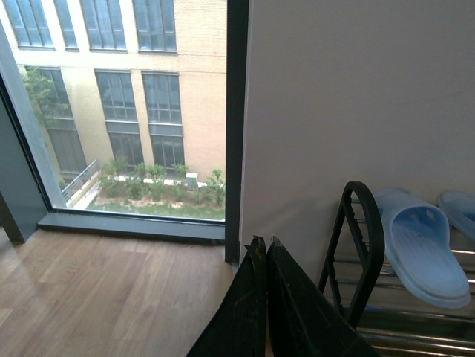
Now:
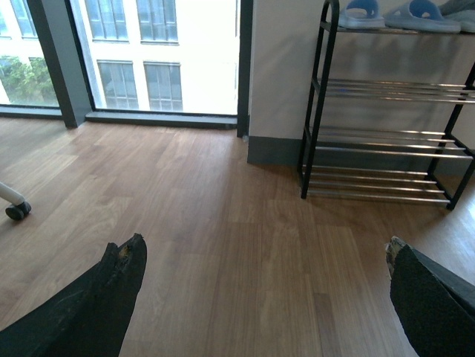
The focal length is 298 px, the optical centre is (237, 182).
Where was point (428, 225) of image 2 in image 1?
hidden
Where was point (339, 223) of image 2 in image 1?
hidden
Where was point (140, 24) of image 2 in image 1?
[137, 36]
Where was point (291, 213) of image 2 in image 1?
hidden
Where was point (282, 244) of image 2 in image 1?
hidden
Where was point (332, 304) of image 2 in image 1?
hidden
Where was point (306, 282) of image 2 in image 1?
hidden
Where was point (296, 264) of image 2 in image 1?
hidden
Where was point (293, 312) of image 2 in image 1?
hidden
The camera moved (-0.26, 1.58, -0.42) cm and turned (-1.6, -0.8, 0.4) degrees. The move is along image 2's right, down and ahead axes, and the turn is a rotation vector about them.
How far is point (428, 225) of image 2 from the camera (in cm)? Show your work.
In image 1: hidden, so can't triangulate
Depth ~ 87.0 cm
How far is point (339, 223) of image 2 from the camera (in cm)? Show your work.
In image 1: hidden, so can't triangulate
Depth ~ 87.8 cm
